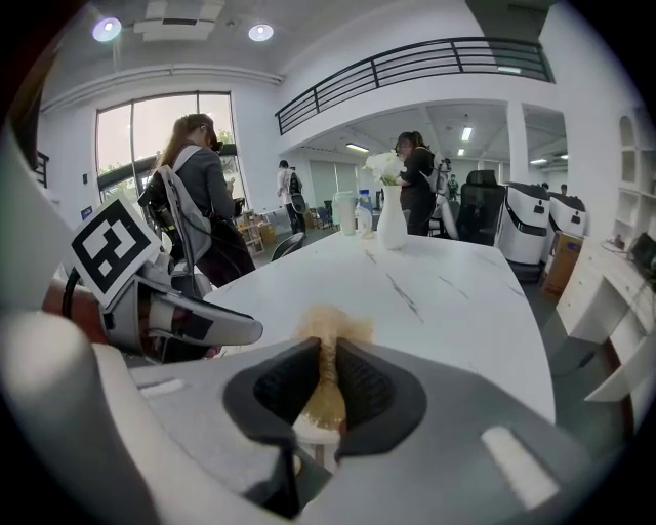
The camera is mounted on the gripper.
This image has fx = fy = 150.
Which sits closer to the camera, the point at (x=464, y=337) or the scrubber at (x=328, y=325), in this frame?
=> Should be the scrubber at (x=328, y=325).
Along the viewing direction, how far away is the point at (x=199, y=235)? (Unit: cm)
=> It's roughly 50.8 centimetres from the lens.
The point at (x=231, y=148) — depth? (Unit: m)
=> Depth: 3.153 metres.
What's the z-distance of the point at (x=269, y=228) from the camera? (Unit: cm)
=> Roughly 362.0 centimetres.
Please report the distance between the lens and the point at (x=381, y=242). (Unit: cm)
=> Its depth is about 50.8 centimetres.
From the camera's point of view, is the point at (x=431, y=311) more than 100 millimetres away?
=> Yes.
